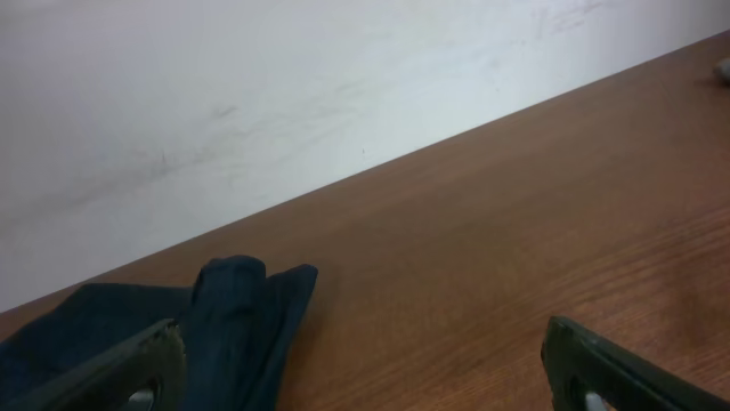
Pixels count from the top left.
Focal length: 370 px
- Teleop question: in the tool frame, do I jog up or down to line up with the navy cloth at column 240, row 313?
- It's down.
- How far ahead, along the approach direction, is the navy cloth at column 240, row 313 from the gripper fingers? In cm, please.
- 15.0 cm from the fingertips.
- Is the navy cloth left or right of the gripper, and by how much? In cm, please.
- Roughly 9.8 cm left for the navy cloth.
